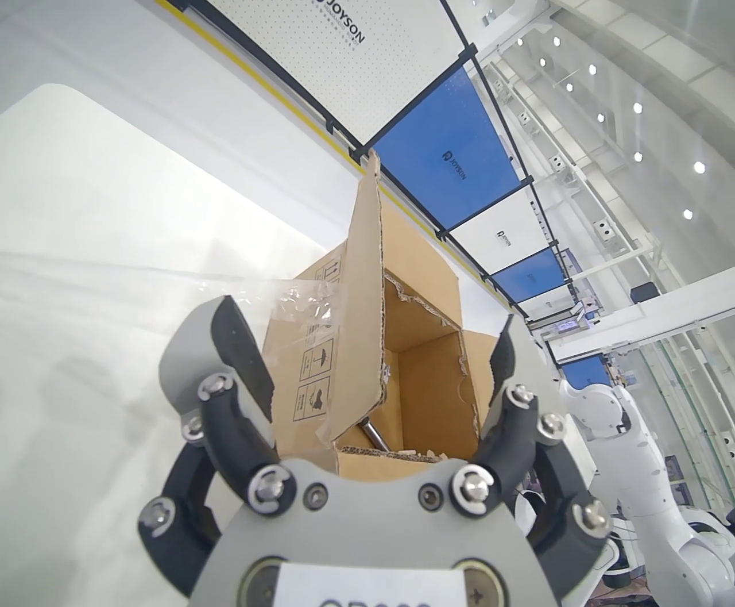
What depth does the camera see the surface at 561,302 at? roughly 16.3ft
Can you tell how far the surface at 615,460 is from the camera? roughly 1.5ft
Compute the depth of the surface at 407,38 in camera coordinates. roughly 5.4ft
